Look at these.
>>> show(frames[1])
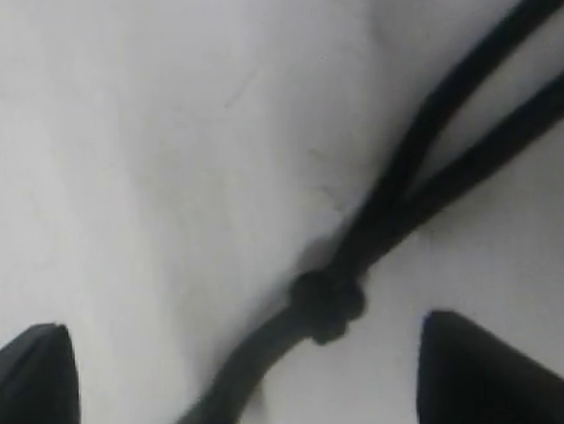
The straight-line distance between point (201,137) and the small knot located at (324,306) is 2.1 inches.
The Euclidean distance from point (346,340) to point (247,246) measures 1.5 inches.
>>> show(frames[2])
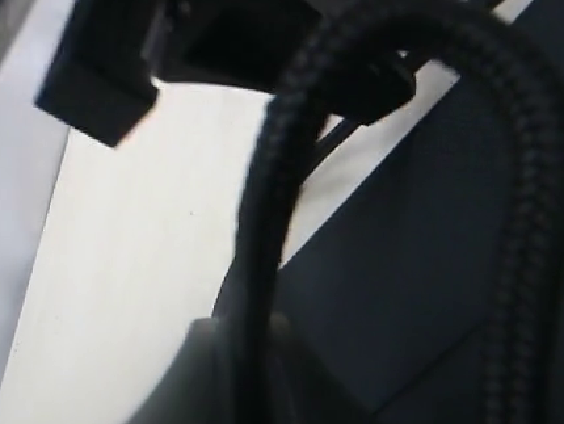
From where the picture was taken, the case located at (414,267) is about 6.7 inches away.
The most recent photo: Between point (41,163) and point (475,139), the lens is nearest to point (475,139).
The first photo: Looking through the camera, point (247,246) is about 6.7 inches away.
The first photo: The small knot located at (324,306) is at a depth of 6.6 inches.
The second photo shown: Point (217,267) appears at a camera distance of 12.7 inches.
